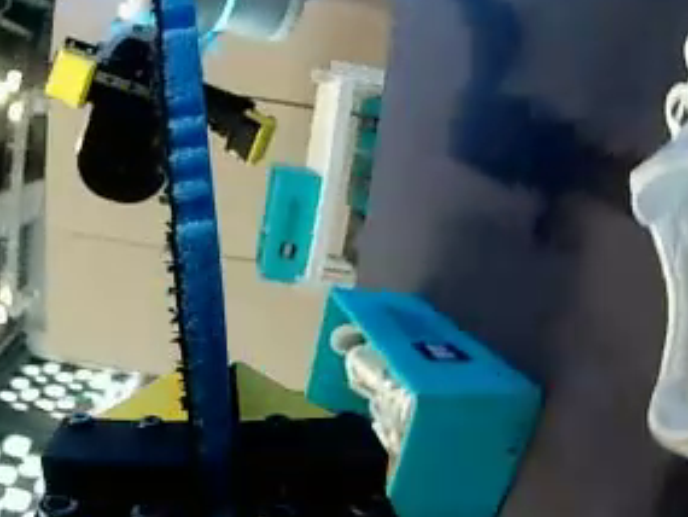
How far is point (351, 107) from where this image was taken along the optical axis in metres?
1.718

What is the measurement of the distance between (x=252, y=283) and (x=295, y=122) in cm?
83.5

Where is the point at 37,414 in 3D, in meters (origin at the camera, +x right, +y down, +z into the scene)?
(-4.126, 2.404, 6.066)

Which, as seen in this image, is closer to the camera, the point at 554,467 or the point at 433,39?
the point at 554,467

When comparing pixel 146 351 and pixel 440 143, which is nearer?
pixel 440 143

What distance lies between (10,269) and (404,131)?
7.222m

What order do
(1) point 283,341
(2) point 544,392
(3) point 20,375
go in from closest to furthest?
1. (2) point 544,392
2. (1) point 283,341
3. (3) point 20,375

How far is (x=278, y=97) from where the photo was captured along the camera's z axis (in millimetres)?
2178

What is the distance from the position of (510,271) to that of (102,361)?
256.7cm

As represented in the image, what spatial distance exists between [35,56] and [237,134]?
6907 millimetres

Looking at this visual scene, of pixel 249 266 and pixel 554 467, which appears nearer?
pixel 554 467

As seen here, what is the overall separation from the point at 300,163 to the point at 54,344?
5.486ft

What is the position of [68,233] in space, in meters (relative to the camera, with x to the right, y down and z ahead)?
(-1.326, -0.093, 2.225)

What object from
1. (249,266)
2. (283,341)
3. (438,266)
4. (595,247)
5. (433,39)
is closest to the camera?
(595,247)

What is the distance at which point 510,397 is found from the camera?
17.65 inches

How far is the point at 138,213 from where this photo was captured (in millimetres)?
2259

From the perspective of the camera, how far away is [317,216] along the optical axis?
180.0 centimetres

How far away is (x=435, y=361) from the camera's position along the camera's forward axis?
0.506 metres

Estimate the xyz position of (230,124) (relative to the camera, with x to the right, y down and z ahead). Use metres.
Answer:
(-0.067, -0.080, 0.291)

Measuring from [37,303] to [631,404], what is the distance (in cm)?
787.0

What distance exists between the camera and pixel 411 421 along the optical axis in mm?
423

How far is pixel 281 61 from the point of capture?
2115mm

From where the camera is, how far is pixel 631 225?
14.73 inches
